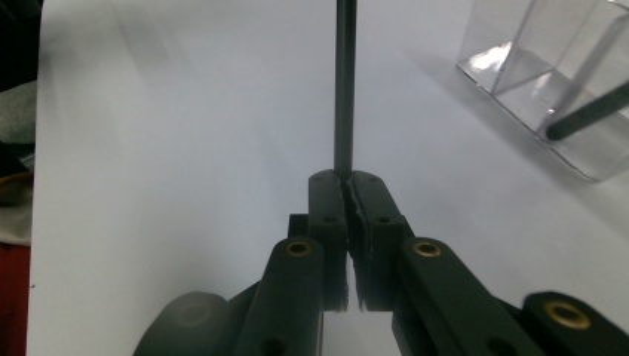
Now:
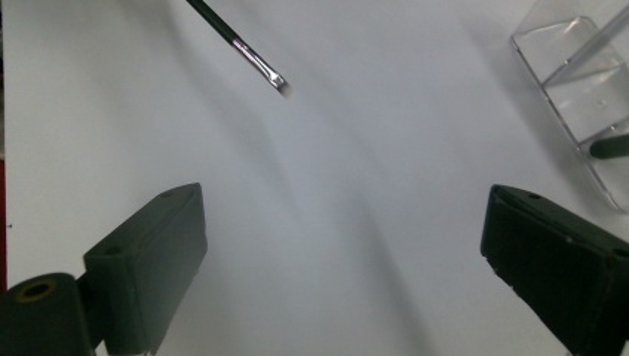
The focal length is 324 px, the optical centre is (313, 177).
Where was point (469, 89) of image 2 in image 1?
[431, 108]
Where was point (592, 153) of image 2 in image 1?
[549, 137]
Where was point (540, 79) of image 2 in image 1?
[488, 90]
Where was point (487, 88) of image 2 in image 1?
[446, 105]
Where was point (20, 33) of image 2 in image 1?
[50, 130]
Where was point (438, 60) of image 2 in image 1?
[400, 91]
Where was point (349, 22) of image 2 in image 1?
[321, 77]
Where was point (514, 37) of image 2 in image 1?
[458, 65]
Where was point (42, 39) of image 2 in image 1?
[67, 131]
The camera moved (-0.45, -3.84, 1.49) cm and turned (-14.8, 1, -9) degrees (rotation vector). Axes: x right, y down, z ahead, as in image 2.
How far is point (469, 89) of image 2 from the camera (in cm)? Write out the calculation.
Match in image 1: (431, 108)
Lens distortion: small
Corrected for the turn = (431, 108) rotated by (14.8, -1, 9) degrees = (452, 36)
Shift in y = 36 - 89 = -53 px
Pixels from centre = 36 - 177 = -141 px
Depth = (focal length × move down - pixels from centre × move ahead) / shift = (324 × (-3.84) - (-141) × 1.49) / (-53) = (-1244.16 - (-210.09)) / (-53) = -1034.07 / (-53) = 19.5 cm
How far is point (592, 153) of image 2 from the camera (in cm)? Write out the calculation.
Match in image 1: (549, 137)
Lens distortion: small
Corrected for the turn = (549, 137) rotated by (14.8, -1, 9) degrees = (563, 89)
Shift in y = 89 - 153 = -64 px
Pixels from centre = 89 - 177 = -88 px
Depth = (focal length × move down - pixels from centre × move ahead) / shift = (324 × (-3.84) - (-88) × 1.49) / (-64) = (-1244.16 - (-131.12)) / (-64) = -1113.04 / (-64) = 17.4 cm
